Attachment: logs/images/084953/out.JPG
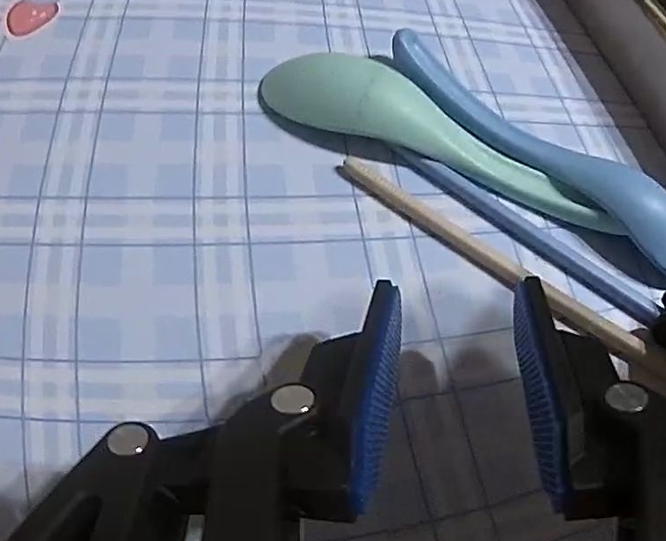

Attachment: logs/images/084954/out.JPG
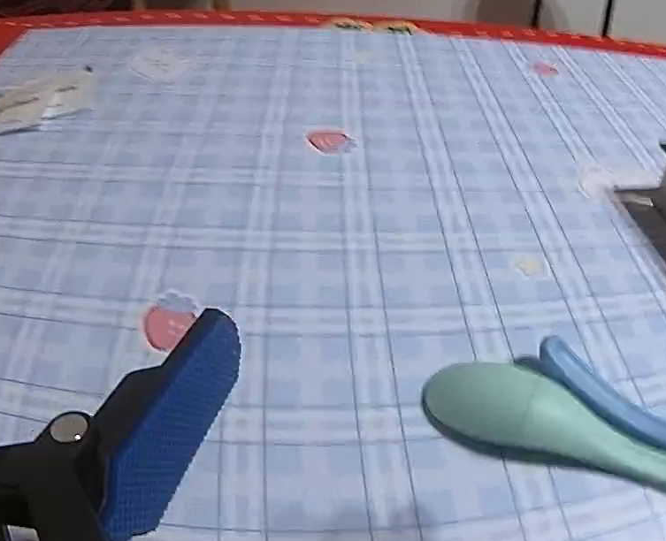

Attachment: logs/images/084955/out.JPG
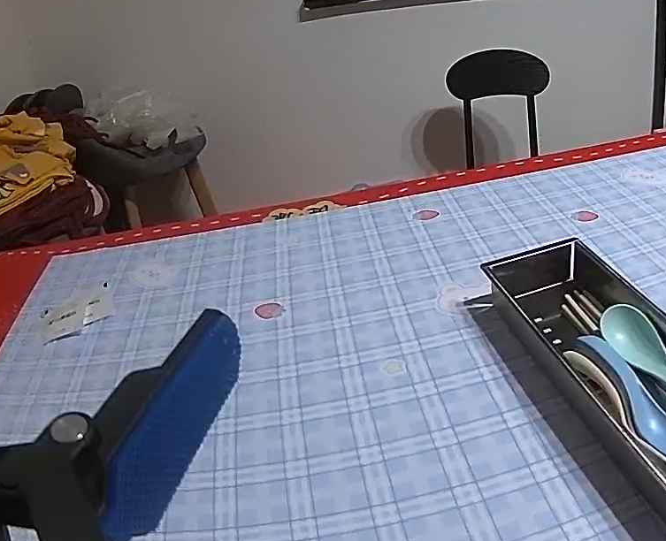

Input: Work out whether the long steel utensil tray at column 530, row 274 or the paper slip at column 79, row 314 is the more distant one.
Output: The paper slip
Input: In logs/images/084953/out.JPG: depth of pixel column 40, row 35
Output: Approximately 180 millimeters
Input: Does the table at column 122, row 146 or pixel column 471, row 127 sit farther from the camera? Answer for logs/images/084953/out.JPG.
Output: Pixel column 471, row 127
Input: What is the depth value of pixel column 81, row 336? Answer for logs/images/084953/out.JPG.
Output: Approximately 138 millimeters
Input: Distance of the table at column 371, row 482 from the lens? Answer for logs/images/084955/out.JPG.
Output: Approximately 339 millimeters
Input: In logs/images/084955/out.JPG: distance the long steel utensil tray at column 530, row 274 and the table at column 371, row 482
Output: Approximately 233 millimeters
